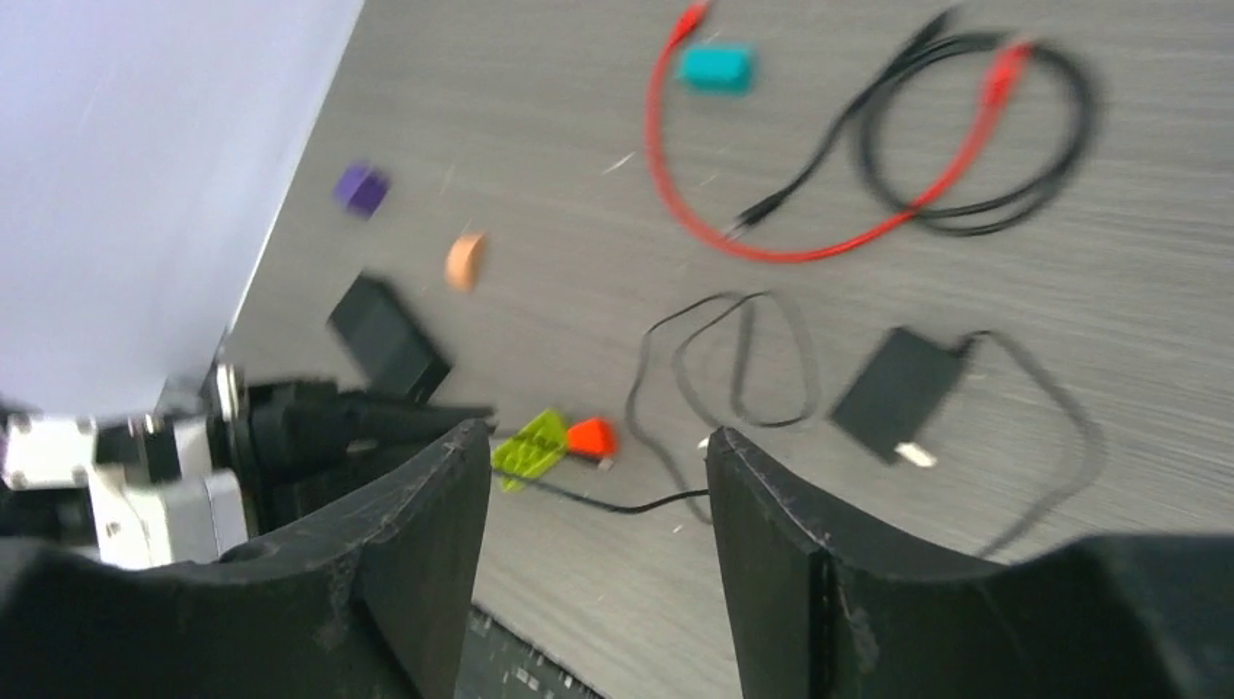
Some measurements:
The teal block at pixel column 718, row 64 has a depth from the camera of 18.2 in.
